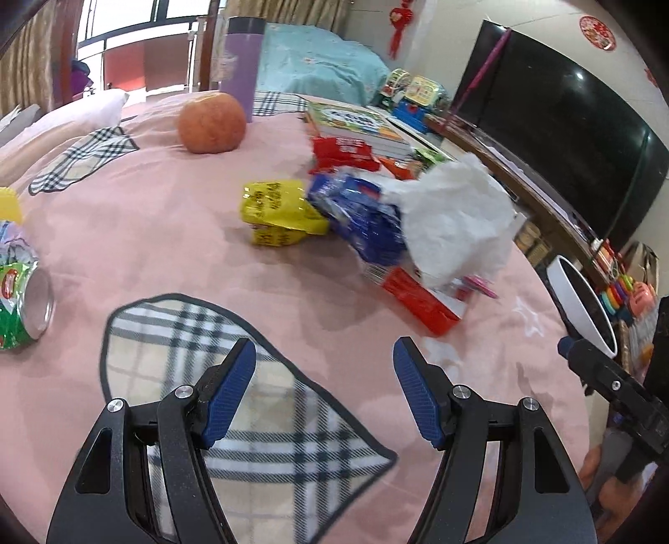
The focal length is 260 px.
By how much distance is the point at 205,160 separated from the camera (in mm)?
264

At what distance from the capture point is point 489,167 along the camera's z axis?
94.8 cm

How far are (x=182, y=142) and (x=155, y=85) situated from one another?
3.52 meters

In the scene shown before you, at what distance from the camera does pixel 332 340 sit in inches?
6.40

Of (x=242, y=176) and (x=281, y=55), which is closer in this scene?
(x=242, y=176)

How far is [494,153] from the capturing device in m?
0.96

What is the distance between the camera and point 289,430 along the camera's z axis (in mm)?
121

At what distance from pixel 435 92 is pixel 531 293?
57.50 inches

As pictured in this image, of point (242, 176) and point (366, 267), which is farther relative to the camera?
point (242, 176)

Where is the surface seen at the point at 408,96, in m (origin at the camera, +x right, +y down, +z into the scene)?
(0.531, -1.102, 1.247)

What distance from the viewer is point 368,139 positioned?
362 mm

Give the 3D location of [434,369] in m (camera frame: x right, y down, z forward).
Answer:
(0.043, 0.036, 0.087)

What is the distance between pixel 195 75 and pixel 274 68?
1.96 metres

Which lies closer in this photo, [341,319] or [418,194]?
[418,194]

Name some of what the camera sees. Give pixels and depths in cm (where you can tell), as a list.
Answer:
- TV (556, 112)
- crumpled white tissue (455, 221): 12.9 cm
- purple flask (240, 67): 28.3 cm
- pink bedspread (167, 234): 18.4 cm
- blue wrapper (363, 218): 15.8 cm
- red box (422, 299): 17.7 cm

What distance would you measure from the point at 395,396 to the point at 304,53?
74.76 inches

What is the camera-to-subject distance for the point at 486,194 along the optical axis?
121mm

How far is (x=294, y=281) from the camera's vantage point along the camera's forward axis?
18.6 cm
